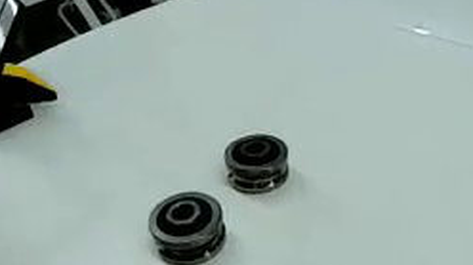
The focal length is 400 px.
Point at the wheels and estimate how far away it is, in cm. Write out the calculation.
Location: (187, 229)
Endpoints: (153, 237), (221, 220)
Size in the image = √((221 - 153)² + (237 - 220)²) = 70 px
True size ≈ 3.8 cm
Depth = focal length · true size / size in the image = 400 · 3.8 / 70 = 21.7 cm
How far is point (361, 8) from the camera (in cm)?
59.1
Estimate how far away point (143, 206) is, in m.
0.258
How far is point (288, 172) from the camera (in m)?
0.271
